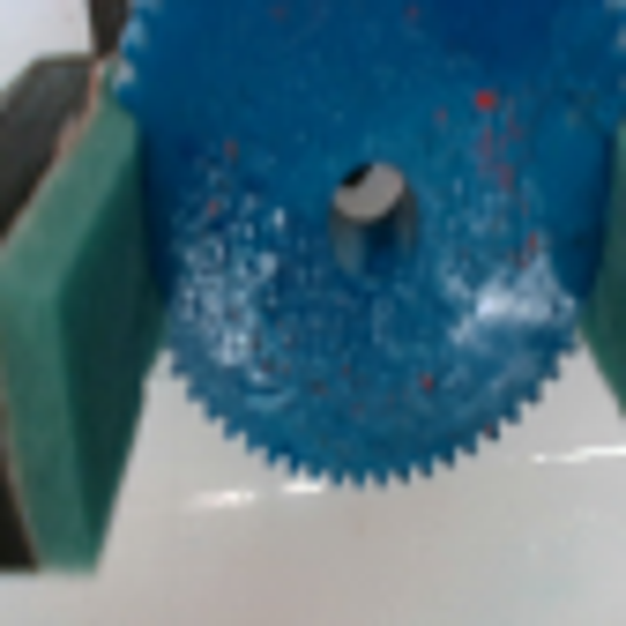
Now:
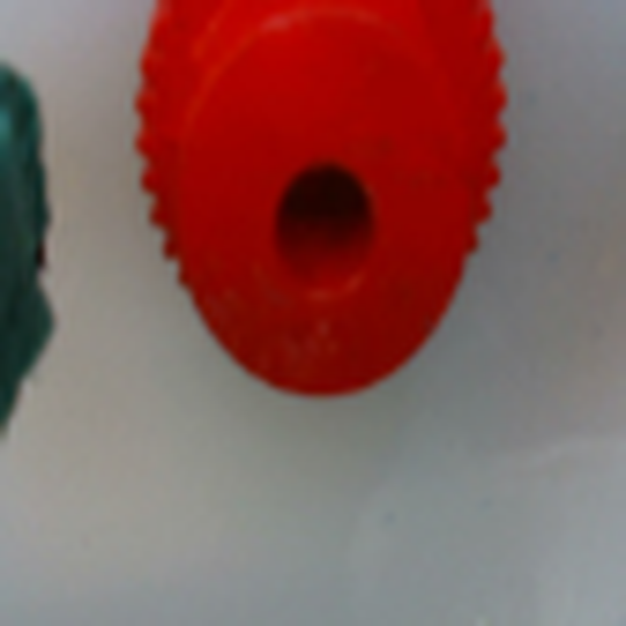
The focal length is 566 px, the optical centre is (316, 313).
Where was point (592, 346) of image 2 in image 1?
out of view
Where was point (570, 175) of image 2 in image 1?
out of view
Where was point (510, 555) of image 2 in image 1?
out of view
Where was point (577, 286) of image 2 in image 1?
out of view
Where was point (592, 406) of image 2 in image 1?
out of view
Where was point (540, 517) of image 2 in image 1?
out of view
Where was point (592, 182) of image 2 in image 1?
out of view
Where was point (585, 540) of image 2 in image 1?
out of view
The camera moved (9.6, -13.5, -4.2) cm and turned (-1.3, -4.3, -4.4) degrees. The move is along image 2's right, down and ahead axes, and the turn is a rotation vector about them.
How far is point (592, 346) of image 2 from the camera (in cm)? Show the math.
In image 1: out of view, so can't triangulate
Depth ~ 30.1 cm
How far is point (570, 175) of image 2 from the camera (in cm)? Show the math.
In image 1: out of view, so can't triangulate
Depth ~ 27.2 cm
